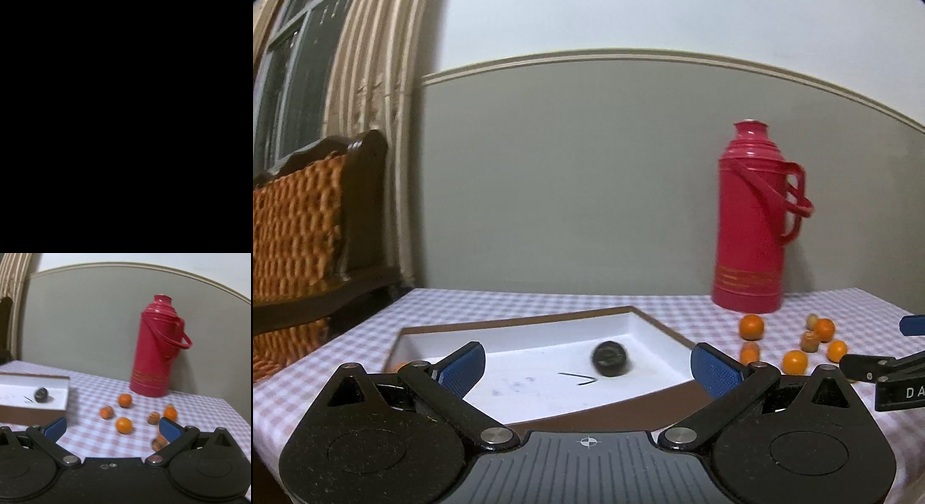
the pink-and-white checked tablecloth located at column 86, row 438 depth value	248mm.
pixel column 68, row 382 z distance from camera	410mm.
distant one of pixel column 234, row 345, the tall glossy red plastic thermos located at column 157, row 349	Pixel column 234, row 345.
pixel column 149, row 412 depth (from camera)	395mm.
